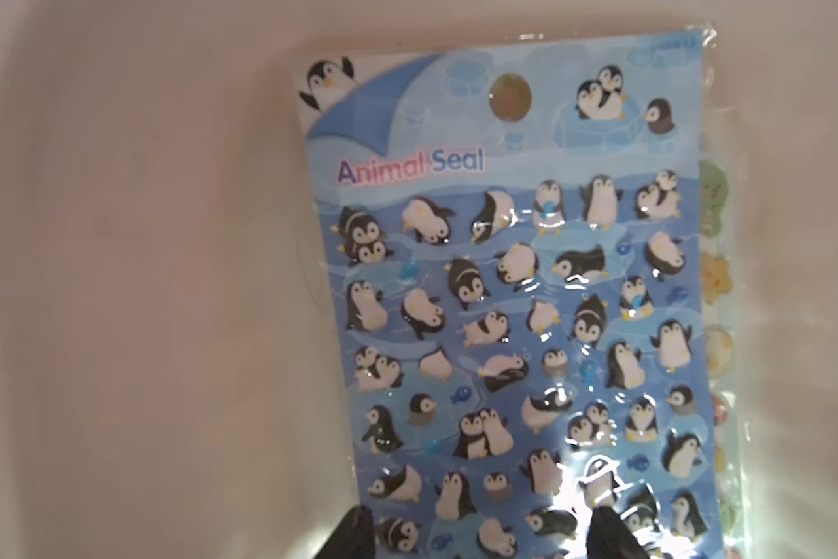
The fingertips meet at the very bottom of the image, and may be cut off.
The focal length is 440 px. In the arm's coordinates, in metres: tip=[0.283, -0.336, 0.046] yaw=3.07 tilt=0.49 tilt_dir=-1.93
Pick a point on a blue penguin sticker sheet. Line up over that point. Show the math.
Blue penguin sticker sheet: pixel (504, 169)
Where the gripper would land: (458, 470)
Gap right in the picture ≈ 0.009 m
Gap up in the picture ≈ 0.079 m
Picture right, in the arm's axes = (cos(yaw), sin(yaw)) = (cos(3.07), sin(3.07)) = (-0.997, 0.072)
Picture up, in the arm's axes = (-sin(yaw), cos(yaw)) = (-0.072, -0.997)
Move = gap right × picture right + gap up × picture up = 0.009 × (-0.997, 0.072) + 0.079 × (-0.072, -0.997) = (-0.015, -0.078) m
Goal = tip + move = (0.283, -0.336) + (-0.015, -0.078) = (0.268, -0.414) m
Distance to move = √((-0.015)² + (-0.078)²) = 0.079 m
Lined up to begin with (within 0.02 m)? 0.079 ≥ 0.02, so no
